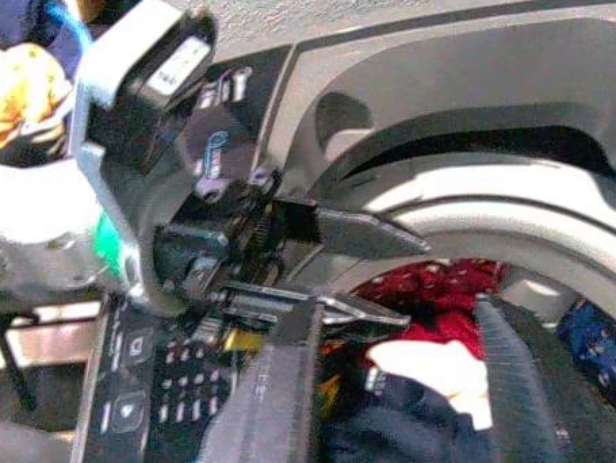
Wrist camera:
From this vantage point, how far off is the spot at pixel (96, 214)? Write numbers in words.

Two hundred twenty millimetres.

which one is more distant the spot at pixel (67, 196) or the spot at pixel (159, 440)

The spot at pixel (159, 440).

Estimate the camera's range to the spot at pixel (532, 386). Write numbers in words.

Seventy-eight millimetres.

